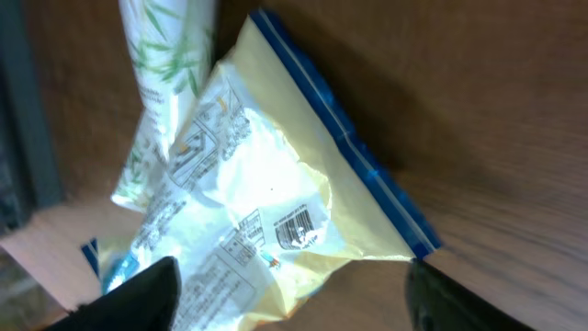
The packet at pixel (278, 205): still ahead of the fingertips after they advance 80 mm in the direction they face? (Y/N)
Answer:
N
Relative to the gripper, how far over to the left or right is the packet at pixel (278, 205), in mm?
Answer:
6 mm left
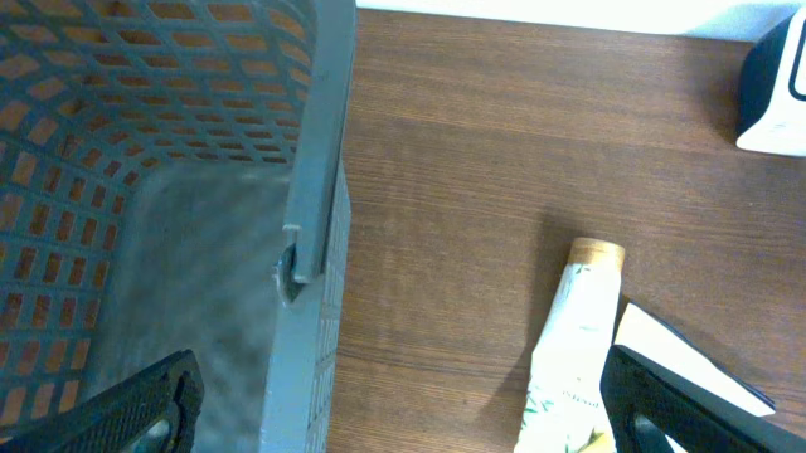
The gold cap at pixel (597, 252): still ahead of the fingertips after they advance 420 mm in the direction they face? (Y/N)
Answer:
N
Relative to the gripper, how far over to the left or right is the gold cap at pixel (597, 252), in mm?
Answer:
183 mm right
